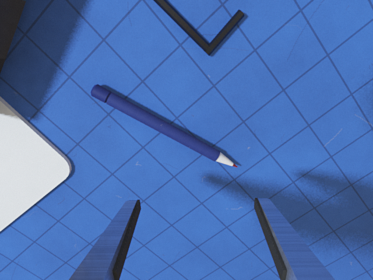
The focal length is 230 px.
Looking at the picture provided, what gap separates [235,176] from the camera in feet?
0.50

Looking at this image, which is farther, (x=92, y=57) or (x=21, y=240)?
(x=21, y=240)

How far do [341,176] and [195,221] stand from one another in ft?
0.34

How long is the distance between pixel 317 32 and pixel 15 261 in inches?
10.18

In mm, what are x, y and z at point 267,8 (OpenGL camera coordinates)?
(42, 67, -117)

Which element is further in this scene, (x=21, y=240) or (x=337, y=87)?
(x=21, y=240)

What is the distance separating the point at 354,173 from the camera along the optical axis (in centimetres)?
15.3

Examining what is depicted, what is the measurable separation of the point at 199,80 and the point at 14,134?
11.5 centimetres

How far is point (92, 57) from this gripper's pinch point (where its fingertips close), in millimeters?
94

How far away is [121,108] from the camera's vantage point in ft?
0.41

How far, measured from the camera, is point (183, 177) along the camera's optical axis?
15.2 cm

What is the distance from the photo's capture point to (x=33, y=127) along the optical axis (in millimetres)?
137

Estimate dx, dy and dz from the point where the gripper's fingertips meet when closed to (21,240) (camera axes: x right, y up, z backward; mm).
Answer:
(-128, -45, -63)

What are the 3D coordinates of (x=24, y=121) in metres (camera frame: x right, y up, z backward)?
(-0.095, 0.010, -0.134)

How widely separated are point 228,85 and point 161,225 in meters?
0.11

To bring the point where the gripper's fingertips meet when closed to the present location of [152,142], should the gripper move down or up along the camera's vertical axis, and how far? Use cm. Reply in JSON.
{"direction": "up", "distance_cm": 2.8}

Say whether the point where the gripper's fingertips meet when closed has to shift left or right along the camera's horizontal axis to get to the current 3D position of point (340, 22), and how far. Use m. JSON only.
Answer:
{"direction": "right", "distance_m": 0.076}

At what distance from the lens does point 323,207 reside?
163mm

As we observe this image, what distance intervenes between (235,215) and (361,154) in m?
0.09

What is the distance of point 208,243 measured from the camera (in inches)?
6.83

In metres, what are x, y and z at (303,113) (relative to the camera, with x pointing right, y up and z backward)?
(0.070, 0.016, -0.137)

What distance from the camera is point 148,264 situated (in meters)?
0.18

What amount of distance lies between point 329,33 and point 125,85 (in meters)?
0.11

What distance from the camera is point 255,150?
5.73 inches

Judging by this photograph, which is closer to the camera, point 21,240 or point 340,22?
point 340,22
